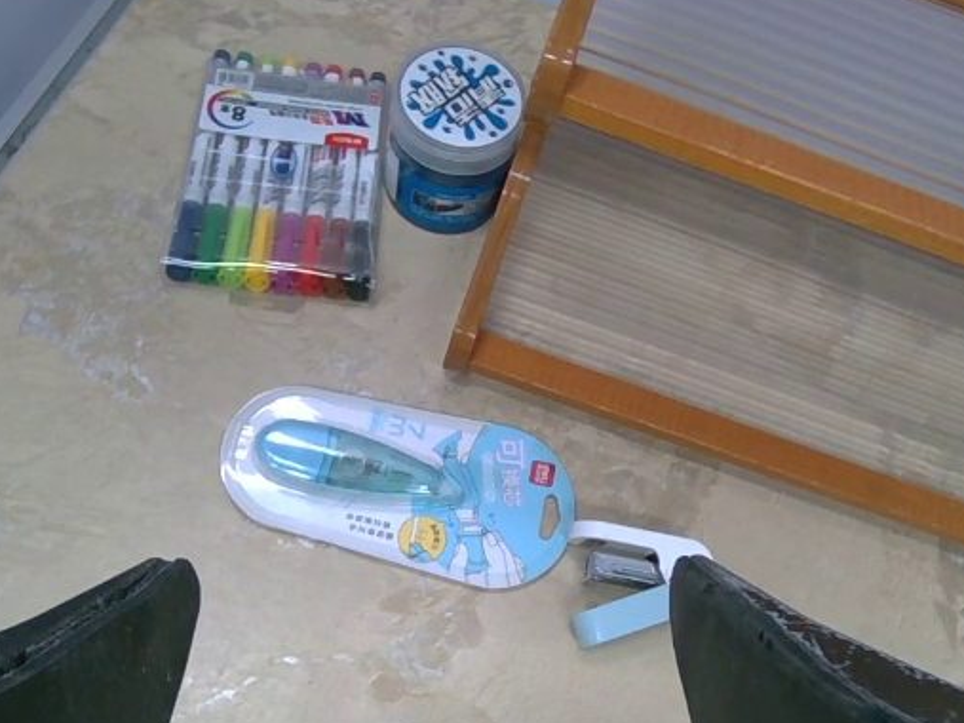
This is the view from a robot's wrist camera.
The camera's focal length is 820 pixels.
Q1. Wider than 50 millimeters? I mean the marker pack @ (272, 234). (yes/no)
A1. Yes.

Q2. Depth estimate for the marker pack @ (272, 234), please.
A2. 407 millimeters.

